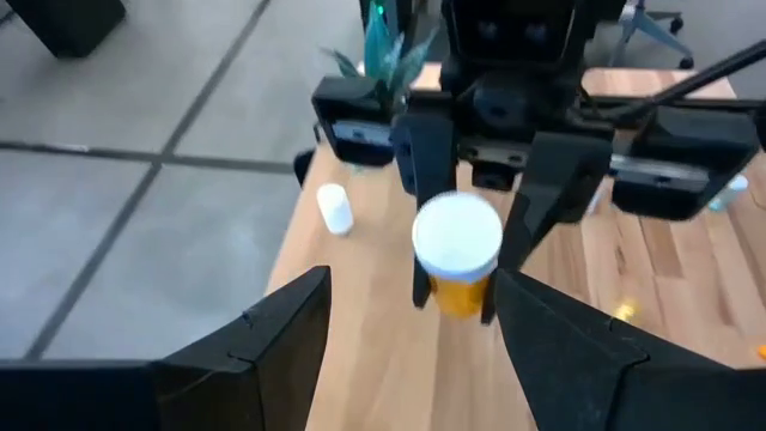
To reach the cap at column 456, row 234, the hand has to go right.
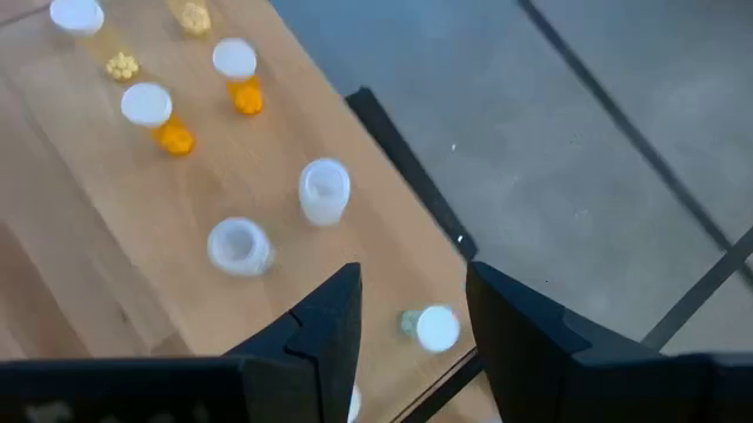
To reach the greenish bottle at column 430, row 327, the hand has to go right.
